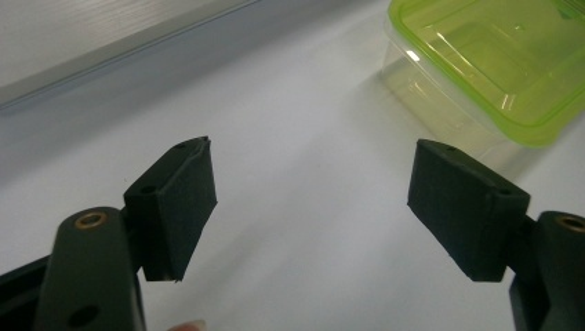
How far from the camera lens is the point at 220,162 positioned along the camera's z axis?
167mm

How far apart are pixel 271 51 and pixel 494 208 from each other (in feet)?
0.581

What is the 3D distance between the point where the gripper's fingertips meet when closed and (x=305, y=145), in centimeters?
7.3

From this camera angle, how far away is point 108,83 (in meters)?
0.180

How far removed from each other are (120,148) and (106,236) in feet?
0.372

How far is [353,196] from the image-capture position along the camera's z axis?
0.556ft

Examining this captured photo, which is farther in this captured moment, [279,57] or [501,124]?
[279,57]

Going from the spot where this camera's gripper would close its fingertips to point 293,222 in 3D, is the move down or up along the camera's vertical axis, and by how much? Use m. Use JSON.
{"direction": "down", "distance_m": 0.035}

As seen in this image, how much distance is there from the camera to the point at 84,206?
5.76 inches

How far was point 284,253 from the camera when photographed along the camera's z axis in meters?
0.150

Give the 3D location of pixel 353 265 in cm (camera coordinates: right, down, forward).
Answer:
(3.1, 5.1, 15.2)

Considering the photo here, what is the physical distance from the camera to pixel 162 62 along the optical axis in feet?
0.631

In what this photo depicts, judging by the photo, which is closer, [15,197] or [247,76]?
[15,197]

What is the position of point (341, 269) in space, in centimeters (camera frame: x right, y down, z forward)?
(2.4, 5.2, 15.0)

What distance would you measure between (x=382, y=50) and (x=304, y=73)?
6.9cm

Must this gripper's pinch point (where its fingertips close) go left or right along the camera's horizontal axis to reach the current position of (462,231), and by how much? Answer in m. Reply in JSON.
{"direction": "right", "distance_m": 0.043}

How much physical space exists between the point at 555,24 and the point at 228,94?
0.714 ft

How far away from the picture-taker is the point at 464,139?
0.655ft

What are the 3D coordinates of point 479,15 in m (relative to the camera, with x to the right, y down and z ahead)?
(0.120, -0.096, 0.191)

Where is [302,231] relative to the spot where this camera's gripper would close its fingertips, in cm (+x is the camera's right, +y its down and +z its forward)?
(0.1, 3.9, 4.9)

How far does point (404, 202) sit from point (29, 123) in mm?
212

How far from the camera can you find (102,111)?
0.171 m

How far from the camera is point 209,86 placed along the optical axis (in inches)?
7.46

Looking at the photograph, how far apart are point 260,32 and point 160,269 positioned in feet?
0.614
